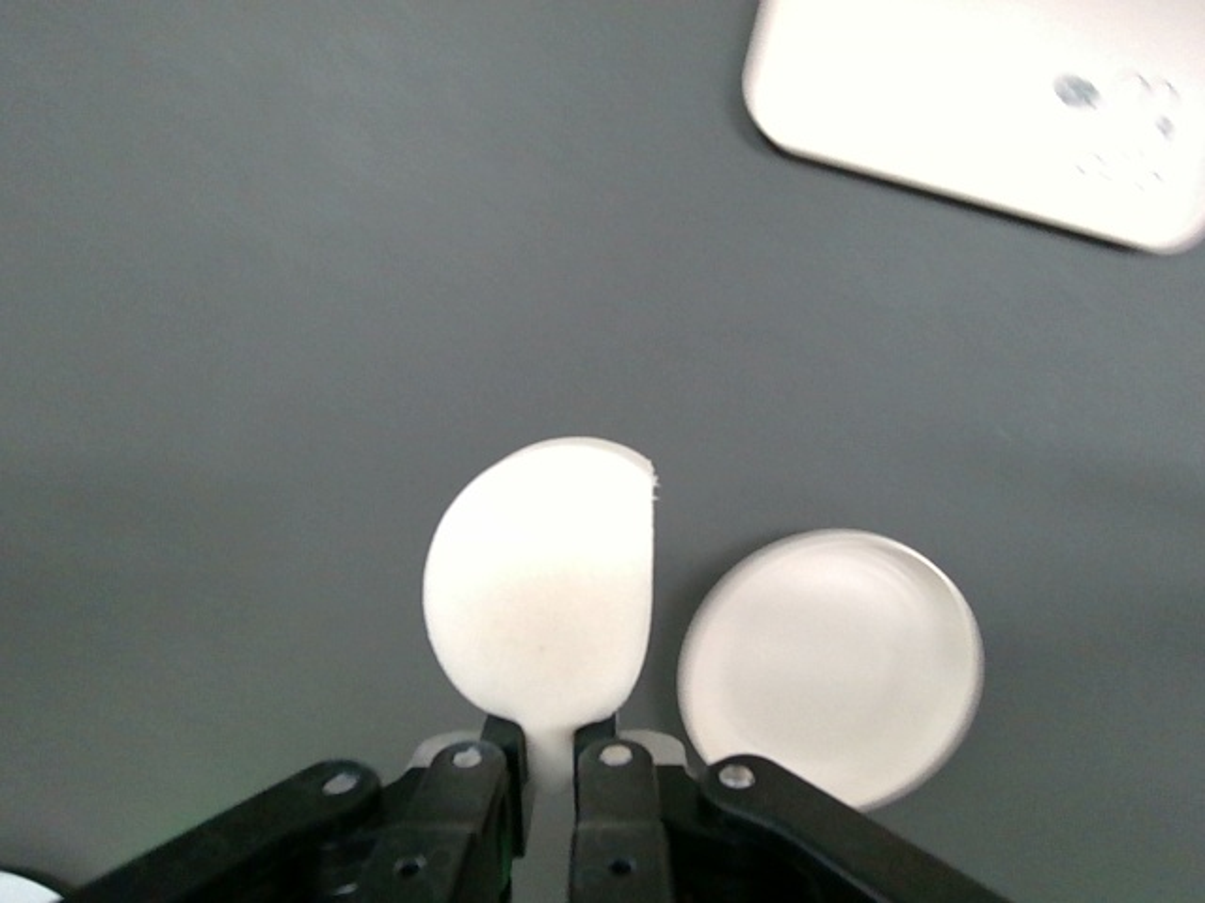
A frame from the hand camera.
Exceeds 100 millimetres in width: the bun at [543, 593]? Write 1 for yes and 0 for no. 0
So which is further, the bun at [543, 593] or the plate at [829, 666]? It would be the plate.
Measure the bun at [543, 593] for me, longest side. 71 millimetres or so.
